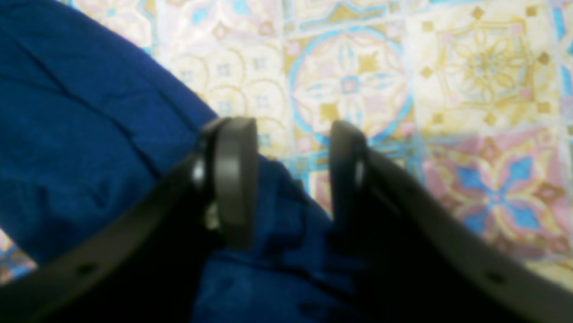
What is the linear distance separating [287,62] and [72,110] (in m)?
0.153

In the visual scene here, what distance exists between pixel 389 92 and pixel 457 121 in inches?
1.93

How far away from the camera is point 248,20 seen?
0.234m

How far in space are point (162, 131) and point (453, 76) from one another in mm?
201

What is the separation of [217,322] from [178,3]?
228 millimetres

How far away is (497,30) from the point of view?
0.214 m

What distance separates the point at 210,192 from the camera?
9.0 cm

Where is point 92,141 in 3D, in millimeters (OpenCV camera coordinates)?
(-131, -14, 214)

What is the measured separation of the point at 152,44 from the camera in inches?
9.46

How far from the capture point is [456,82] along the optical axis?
0.704 ft

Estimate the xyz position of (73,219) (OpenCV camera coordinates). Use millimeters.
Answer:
(-140, 38, 208)

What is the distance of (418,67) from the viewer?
0.716 ft

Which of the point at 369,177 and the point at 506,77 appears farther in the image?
the point at 506,77

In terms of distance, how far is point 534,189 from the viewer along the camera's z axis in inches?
8.09

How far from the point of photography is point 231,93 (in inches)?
9.16

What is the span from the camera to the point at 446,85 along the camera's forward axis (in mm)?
215

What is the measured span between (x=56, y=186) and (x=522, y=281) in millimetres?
249

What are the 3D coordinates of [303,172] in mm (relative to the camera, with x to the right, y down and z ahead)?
(12, 8, 223)

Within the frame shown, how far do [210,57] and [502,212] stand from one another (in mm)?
229

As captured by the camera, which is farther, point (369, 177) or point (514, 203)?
point (514, 203)
